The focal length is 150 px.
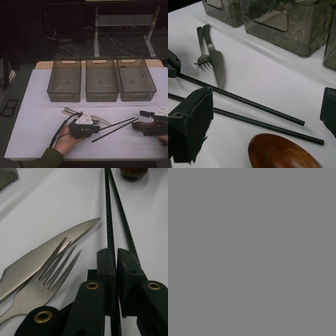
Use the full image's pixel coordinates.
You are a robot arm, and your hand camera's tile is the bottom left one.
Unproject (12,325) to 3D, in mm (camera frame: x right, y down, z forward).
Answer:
(-49, 51, 111)

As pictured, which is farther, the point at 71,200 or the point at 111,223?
the point at 71,200

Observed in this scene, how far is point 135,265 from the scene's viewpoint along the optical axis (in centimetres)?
8.1

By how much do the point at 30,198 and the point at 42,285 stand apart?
112 millimetres

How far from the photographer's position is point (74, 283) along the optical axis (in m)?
0.13

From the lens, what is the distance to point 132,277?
7.4 cm

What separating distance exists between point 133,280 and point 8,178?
196 mm

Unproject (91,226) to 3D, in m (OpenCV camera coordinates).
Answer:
(0.007, -0.025, 0.153)

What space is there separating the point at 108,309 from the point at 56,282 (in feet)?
0.20

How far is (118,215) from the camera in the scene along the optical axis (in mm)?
171

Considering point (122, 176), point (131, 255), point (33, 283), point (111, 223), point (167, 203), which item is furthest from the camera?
point (122, 176)

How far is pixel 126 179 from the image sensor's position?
21.1 cm

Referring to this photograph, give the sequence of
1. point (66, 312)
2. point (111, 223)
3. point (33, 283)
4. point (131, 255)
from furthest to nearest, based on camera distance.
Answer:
point (111, 223)
point (33, 283)
point (131, 255)
point (66, 312)

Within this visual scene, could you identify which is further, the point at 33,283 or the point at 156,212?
the point at 156,212

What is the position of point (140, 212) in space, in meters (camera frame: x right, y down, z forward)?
(0.066, -0.047, 0.174)

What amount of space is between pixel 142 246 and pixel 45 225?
101 millimetres

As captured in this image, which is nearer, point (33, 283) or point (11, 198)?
point (33, 283)

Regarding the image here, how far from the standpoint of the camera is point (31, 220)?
16.7cm

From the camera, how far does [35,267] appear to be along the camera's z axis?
13.0 cm

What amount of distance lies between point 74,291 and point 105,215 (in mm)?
92

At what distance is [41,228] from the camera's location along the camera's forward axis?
162 mm

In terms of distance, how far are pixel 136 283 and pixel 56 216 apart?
0.12m

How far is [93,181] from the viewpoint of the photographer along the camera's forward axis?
208mm
